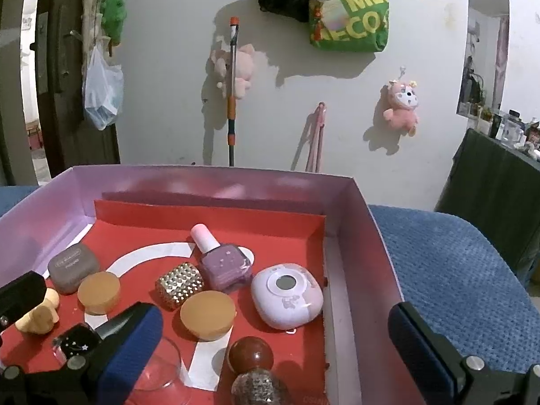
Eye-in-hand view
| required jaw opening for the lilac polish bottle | 3.3 cm |
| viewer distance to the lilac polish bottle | 20.6 cm |
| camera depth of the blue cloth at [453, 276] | 23.5 cm |
